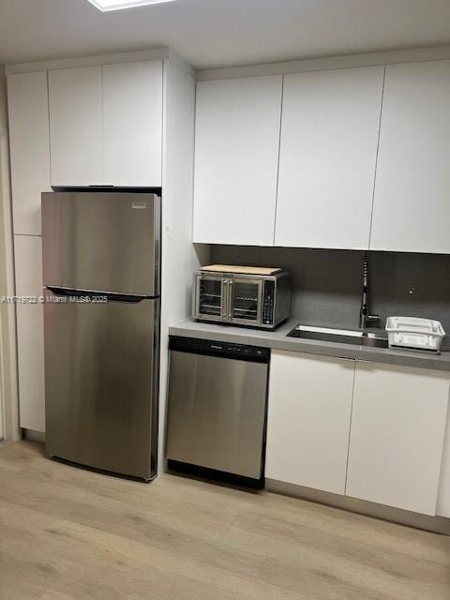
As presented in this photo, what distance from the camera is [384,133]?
2.38 meters

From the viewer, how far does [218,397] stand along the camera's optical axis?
2.58 m

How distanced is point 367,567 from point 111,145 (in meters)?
2.56

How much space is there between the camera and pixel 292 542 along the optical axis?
2229 millimetres

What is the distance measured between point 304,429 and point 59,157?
7.12 feet

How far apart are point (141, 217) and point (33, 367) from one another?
1.39 m

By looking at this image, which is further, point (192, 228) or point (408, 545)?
point (192, 228)

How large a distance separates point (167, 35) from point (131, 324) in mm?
1525

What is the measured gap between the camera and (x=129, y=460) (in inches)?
105

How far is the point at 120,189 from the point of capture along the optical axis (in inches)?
104

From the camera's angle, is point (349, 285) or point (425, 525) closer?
point (425, 525)

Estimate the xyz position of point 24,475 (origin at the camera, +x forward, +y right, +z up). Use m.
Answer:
(2.74, -1.23, -1.08)

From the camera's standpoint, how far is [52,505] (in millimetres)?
2451

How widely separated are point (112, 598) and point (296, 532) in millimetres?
959

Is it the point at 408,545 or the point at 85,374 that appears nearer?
the point at 408,545

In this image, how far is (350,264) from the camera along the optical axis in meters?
2.82

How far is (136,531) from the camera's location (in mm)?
2266

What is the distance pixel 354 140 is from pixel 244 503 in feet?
6.98

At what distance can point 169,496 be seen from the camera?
2570mm

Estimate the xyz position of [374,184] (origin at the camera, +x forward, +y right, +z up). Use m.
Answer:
(2.43, 0.82, 0.63)

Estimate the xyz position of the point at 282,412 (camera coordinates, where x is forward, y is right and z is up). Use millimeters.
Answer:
(2498, 324, -630)
